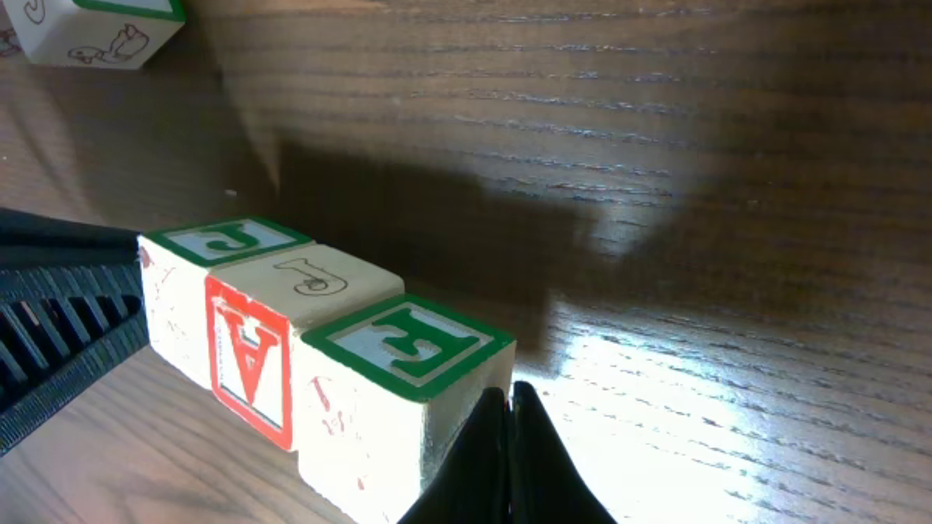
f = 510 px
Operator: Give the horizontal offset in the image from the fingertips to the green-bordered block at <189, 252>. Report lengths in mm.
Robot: 68 millimetres left
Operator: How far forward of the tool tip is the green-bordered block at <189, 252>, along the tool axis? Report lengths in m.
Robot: 0.029 metres
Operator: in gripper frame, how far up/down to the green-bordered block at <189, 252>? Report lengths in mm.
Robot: 22 millimetres up
